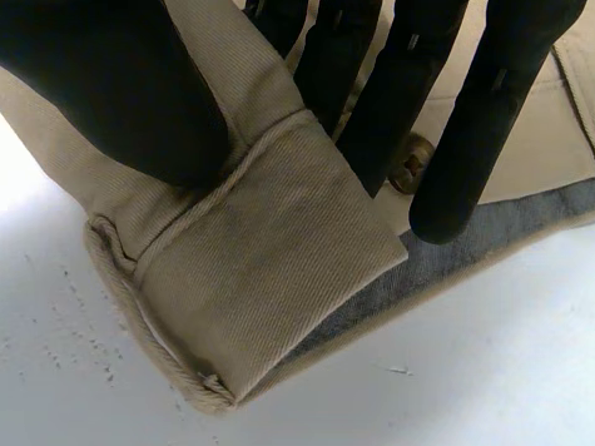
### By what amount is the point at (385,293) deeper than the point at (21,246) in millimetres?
Around 26 millimetres.

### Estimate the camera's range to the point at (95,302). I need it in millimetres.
Around 129 millimetres.

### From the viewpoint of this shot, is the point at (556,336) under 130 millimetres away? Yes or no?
No.

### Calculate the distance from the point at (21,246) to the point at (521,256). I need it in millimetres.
Around 158 millimetres.

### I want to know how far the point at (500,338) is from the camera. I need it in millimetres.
Around 162 millimetres.

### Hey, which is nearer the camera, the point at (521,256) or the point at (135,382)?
The point at (135,382).

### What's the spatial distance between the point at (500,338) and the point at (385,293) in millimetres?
Around 43 millimetres.

